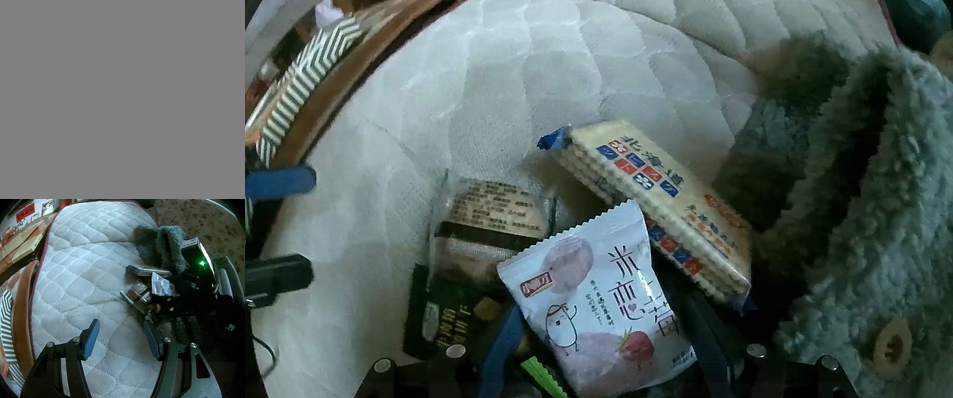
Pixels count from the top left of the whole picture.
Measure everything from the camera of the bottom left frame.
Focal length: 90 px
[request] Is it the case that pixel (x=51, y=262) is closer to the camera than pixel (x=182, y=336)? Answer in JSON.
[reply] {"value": false}
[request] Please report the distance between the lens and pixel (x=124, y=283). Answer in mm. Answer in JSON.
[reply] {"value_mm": 233}
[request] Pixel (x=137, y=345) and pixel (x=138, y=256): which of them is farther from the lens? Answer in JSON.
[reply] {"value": "pixel (x=138, y=256)"}
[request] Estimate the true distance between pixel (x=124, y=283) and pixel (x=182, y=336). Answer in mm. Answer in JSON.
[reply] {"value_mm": 205}
